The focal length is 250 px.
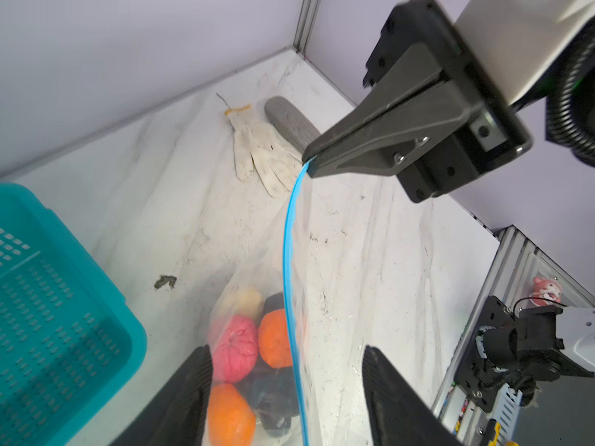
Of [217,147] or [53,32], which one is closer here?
[53,32]

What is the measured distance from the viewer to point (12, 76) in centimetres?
31.9

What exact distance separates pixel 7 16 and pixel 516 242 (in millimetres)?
977

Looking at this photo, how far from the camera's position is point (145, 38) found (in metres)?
0.411

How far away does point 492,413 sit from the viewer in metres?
0.439

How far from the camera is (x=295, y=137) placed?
52.7 centimetres

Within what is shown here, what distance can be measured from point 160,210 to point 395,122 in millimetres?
407

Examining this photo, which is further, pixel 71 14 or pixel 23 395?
pixel 71 14

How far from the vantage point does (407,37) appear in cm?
14.2

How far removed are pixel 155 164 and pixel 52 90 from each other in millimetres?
164

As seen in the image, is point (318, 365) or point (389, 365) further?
point (318, 365)

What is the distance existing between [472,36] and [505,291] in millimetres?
598

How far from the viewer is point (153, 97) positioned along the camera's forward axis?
49.4 cm

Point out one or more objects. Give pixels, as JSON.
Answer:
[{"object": "food", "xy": [235, 348]}, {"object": "zipper", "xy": [289, 238]}]

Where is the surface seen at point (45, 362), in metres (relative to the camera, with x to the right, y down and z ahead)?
(-0.316, 0.163, 0.306)

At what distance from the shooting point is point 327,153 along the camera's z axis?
132 millimetres

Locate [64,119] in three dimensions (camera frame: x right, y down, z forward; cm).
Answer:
(-38.6, -16.1, 40.0)

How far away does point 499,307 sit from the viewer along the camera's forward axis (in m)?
0.526
